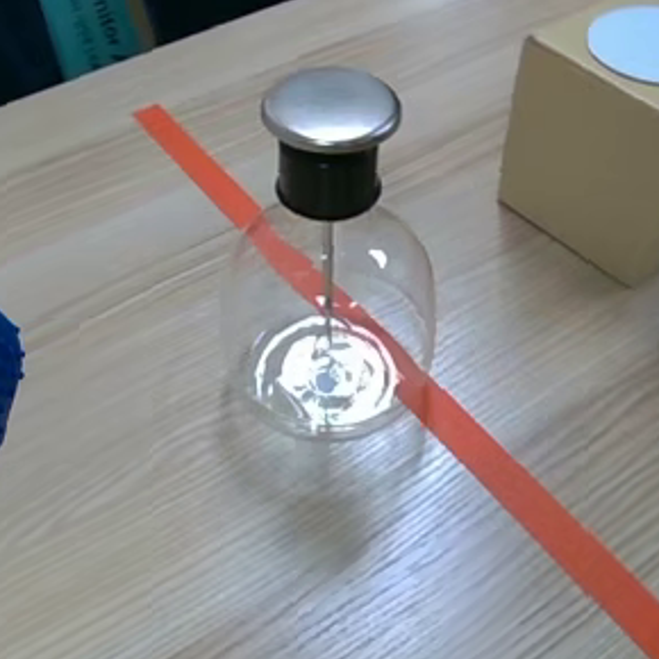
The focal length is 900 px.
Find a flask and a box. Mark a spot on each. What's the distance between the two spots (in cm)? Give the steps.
Flask: pixel (321, 373), depth ~ 36.8 cm
Box: pixel (628, 169), depth ~ 41.9 cm
Gap in the image plane ~ 17.2 cm
Depth gap = 41.9 - 36.8 = 5.1 cm
Straight-line distance = sqrt(gap in the image plane**2 + depth gap**2) = sqrt(17.2**2 + 5.1**2) = 17.9 cm
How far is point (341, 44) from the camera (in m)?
0.62
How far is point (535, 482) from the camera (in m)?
0.38
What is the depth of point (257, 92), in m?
0.59
